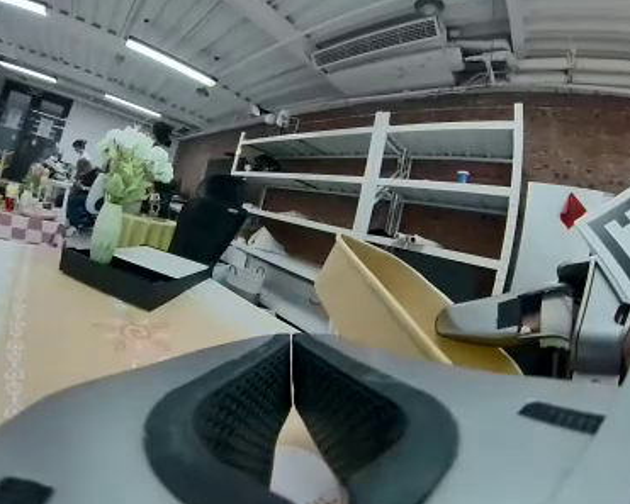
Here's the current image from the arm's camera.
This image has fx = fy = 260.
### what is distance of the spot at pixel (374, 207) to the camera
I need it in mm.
2476 mm

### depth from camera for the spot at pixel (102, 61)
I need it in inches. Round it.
104 in

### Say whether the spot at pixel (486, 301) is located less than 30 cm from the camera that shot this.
yes

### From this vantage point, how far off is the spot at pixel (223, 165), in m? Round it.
3.52 m

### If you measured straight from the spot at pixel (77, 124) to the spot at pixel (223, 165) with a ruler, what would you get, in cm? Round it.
366 cm

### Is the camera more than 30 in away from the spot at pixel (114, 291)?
no

